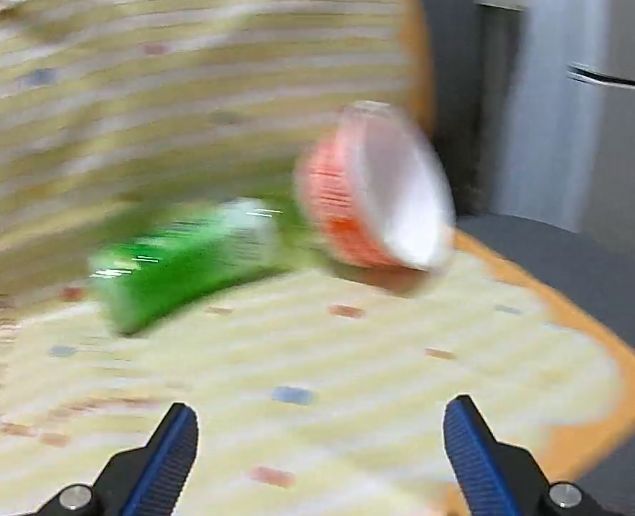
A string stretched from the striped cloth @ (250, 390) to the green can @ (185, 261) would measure one hundred twenty-five millimetres.
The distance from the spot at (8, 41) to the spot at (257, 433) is three hundred fifty-five millimetres.
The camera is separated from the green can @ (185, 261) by three hundred thirty-one millimetres.
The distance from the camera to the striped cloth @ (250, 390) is two hundred fifty-five millimetres.
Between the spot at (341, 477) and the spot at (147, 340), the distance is one hundred ninety-two millimetres.
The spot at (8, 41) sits two hundred sixty-four millimetres from the camera.
